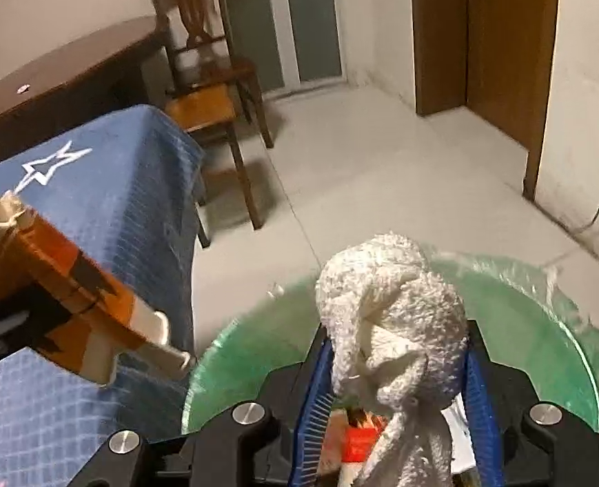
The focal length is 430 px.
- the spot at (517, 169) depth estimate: 147 centimeters.
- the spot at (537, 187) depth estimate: 122 centimeters.
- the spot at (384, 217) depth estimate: 142 centimeters.
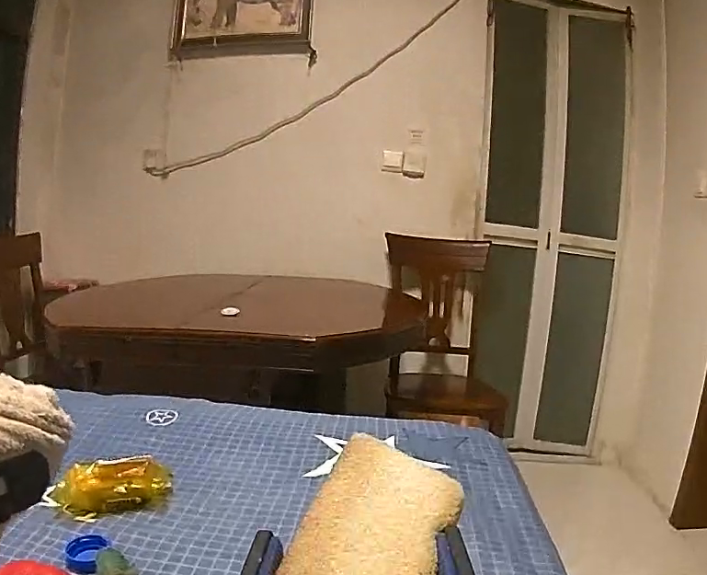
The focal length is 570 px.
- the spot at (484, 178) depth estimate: 221 centimeters.
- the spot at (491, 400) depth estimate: 186 centimeters.
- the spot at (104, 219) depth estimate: 231 centimeters.
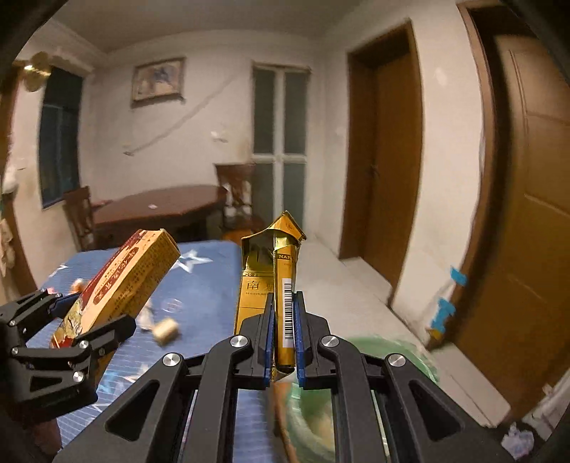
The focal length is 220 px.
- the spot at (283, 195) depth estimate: 240 centimeters.
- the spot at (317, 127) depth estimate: 214 centimeters.
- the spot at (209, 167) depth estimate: 201 centimeters.
